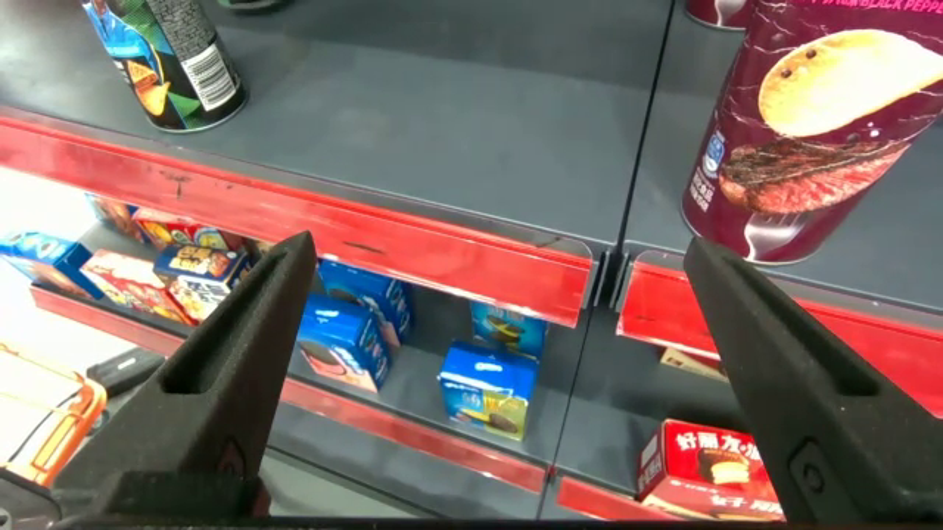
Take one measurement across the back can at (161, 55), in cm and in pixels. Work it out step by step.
True size ≈ 6.1 cm
Opposite edges: (124, 76), (213, 27)
Apparent size = √((213 − 124)² + (76 − 27)²) = 102 px
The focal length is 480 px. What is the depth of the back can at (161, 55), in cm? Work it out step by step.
Depth = focal length × true size ÷ apparent size = 480 × 6.1 ÷ 102 = 28.7 cm
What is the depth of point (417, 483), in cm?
82.1
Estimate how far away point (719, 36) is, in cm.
33.6
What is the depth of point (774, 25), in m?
0.16
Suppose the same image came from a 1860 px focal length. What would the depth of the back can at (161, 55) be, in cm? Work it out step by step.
Depth = focal length × true size ÷ apparent size = 1860 × 6.1 ÷ 102 = 111.2 cm
